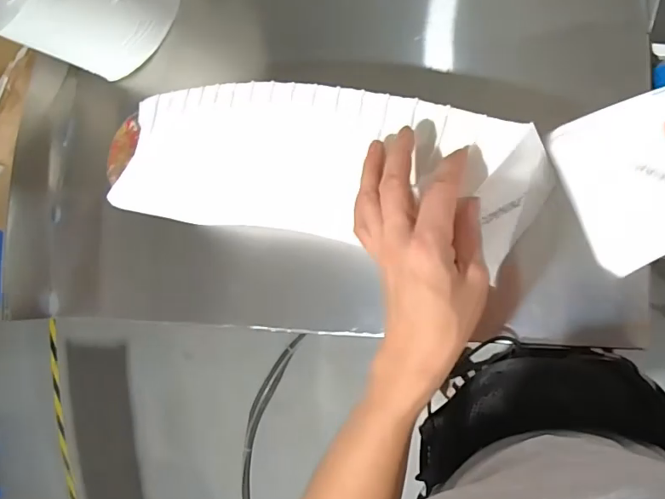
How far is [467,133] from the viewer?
13.82 inches

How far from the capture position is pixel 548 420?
1.295ft

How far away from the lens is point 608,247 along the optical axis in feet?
1.219

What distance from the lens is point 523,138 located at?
0.339m

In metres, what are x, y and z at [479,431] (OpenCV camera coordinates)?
(0.121, 0.153, 0.411)

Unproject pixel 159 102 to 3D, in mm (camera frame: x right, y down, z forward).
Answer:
(-180, -144, 488)

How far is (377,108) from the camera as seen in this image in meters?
0.381

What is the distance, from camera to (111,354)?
1821mm

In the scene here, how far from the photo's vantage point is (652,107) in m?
0.322

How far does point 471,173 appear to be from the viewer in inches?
13.66

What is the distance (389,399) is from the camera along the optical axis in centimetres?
31.9

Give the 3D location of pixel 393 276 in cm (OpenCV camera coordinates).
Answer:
(3.7, 1.6, 31.6)
